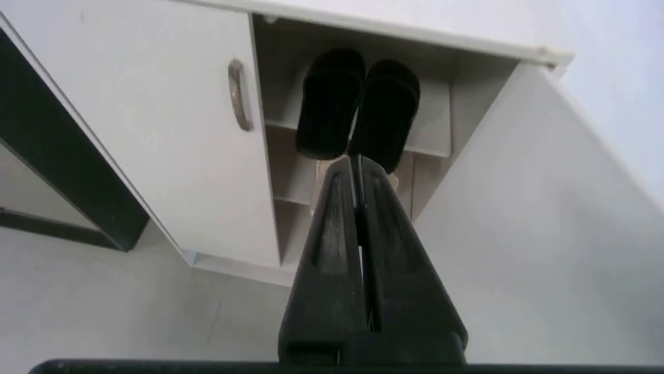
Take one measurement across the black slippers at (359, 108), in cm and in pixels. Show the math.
Physical span ~ 16.6 cm
Opposite edges: (304, 98), (412, 119)
Span in pixels = sqrt((412 - 304)**2 + (119 - 98)**2) = 110 px
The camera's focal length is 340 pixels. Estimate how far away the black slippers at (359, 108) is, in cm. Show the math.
Depth = focal length * physical span / span in pixels = 340 * 16.6 / 110 = 51.3 cm
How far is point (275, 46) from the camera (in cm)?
58.3
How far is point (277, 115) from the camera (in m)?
0.531
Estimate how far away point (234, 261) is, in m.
1.003
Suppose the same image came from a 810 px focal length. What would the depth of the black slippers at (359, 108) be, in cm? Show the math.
Depth = focal length * physical span / span in pixels = 810 * 16.6 / 110 = 122.2 cm
